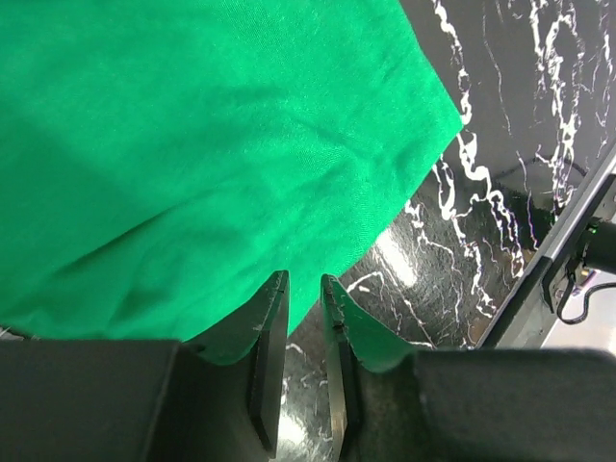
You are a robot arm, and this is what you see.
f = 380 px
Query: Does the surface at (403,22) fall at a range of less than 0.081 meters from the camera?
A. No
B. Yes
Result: A. No
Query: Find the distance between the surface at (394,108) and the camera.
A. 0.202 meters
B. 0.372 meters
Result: A. 0.202 meters
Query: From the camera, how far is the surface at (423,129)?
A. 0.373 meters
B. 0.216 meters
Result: B. 0.216 meters
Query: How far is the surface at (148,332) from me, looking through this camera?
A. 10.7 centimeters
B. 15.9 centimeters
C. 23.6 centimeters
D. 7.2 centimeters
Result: B. 15.9 centimeters
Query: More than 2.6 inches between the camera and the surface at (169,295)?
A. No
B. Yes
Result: B. Yes
